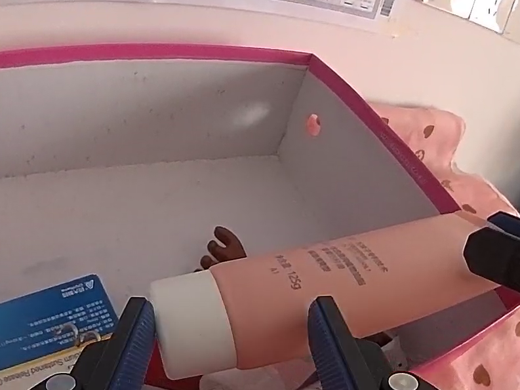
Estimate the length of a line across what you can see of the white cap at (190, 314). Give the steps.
True size ≈ 3.2 cm
Opposite edges: (182, 275), (203, 373)
Apparent size = √((203 - 182)² + (373 - 275)²) = 100 px
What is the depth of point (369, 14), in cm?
32.2
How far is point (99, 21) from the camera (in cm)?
25.2
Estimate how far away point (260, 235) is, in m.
0.283
